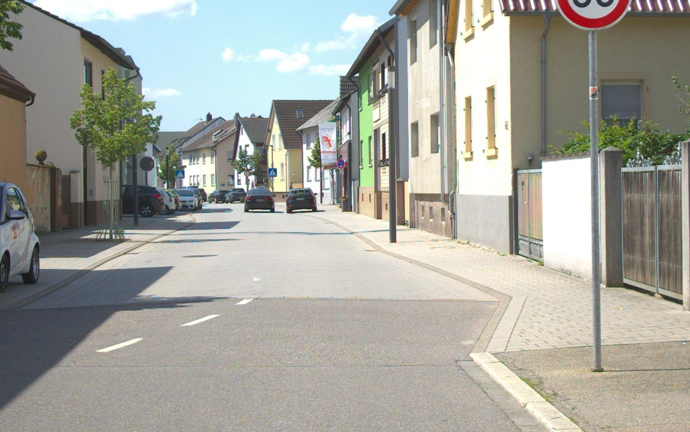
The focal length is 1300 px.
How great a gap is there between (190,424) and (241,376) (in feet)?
6.96

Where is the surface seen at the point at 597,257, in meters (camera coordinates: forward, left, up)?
(18.77, -3.62, -0.60)

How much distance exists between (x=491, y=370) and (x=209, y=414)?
296 centimetres

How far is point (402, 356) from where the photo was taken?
1166cm

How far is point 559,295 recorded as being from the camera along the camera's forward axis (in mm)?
16355

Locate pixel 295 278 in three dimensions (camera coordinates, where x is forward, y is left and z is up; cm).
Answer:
(1958, 74, -94)

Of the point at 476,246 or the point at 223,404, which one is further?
the point at 476,246

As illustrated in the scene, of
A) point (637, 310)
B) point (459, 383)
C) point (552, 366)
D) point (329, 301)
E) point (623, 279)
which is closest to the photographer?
point (459, 383)

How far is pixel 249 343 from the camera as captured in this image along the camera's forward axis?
1234 cm

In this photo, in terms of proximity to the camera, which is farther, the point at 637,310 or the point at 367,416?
the point at 637,310

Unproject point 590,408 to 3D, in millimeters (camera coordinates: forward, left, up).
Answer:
(8748, -1646, -1279)

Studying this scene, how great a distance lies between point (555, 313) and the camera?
14.4m

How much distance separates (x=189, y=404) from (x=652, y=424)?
3.12m

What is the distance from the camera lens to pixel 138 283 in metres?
19.5

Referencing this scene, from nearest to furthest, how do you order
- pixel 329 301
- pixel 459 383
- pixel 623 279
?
pixel 459 383 → pixel 329 301 → pixel 623 279

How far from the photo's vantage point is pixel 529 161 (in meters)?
26.0

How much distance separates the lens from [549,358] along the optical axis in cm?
1108

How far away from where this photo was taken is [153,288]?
735 inches

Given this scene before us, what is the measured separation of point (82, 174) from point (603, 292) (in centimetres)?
3395

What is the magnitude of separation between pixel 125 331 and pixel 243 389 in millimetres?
3895

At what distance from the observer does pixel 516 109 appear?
26.6 meters

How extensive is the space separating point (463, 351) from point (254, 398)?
3.26m
